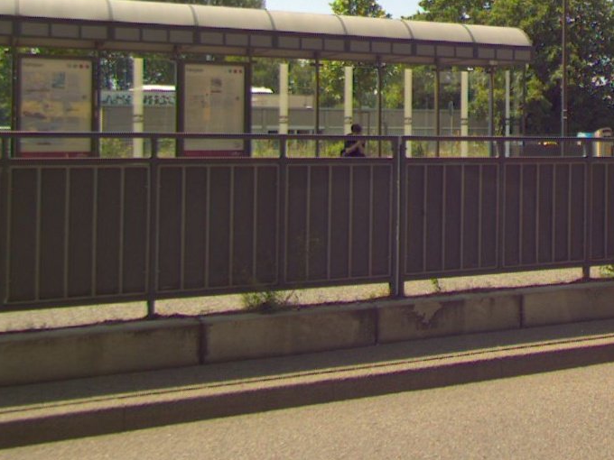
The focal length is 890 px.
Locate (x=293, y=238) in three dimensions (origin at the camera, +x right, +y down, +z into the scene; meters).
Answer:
(-0.06, 0.04, 5.25)

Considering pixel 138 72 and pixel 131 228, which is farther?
pixel 138 72

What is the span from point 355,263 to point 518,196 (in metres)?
1.22

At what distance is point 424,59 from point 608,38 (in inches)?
2132

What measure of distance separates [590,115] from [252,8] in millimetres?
56691

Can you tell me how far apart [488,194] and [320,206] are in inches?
44.7

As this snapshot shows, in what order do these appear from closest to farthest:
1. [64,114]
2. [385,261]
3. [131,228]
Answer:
[131,228], [385,261], [64,114]

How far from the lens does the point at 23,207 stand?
4876mm

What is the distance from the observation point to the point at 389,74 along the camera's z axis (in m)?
36.7

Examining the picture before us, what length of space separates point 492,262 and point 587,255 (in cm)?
74

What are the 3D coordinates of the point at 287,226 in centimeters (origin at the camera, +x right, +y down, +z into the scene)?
(-9, -2, 527)

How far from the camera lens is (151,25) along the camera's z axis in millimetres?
15639

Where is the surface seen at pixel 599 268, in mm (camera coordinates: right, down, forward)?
(2005, 279, 5964)

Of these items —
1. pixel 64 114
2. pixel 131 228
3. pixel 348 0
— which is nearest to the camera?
pixel 131 228

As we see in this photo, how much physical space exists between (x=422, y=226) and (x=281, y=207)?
896 millimetres

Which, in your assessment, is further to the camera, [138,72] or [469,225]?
[138,72]

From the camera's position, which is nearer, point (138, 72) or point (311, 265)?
point (311, 265)

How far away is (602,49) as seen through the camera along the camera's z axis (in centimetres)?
7234

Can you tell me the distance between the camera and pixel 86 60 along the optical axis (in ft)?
55.9

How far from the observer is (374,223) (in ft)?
18.1

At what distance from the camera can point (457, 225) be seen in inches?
221

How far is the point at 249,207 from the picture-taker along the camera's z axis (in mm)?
5195

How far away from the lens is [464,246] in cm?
568
